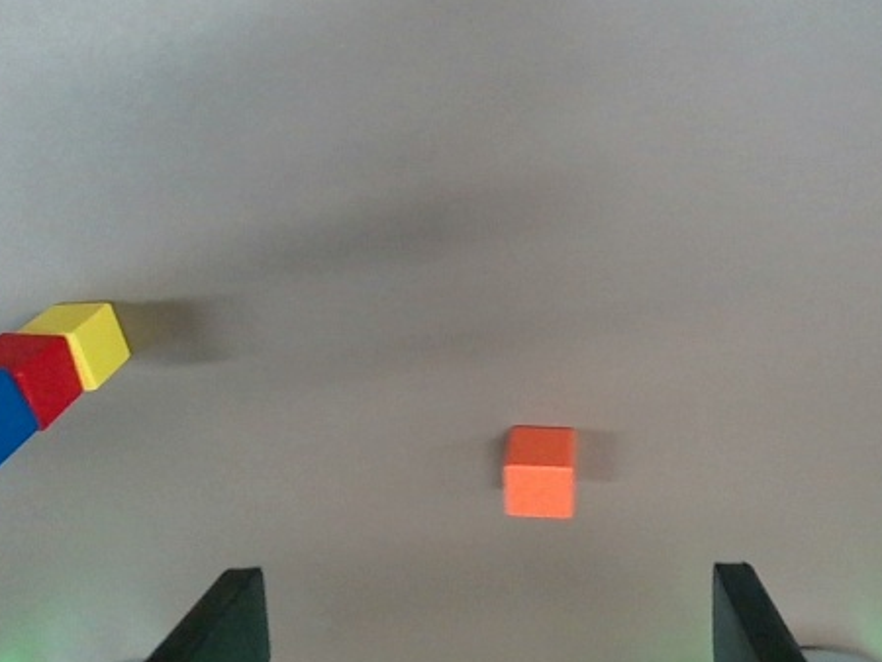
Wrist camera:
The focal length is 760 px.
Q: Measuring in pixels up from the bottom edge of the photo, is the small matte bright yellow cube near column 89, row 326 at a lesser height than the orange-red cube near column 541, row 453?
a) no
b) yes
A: a
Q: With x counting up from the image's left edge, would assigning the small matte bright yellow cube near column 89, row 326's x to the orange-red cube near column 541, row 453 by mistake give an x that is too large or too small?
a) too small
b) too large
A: a
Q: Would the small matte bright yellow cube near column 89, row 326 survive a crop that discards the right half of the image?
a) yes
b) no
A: a
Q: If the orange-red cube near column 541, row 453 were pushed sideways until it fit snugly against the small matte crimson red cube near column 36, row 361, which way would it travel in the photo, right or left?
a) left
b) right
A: a
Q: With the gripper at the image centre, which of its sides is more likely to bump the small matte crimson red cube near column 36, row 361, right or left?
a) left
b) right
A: a
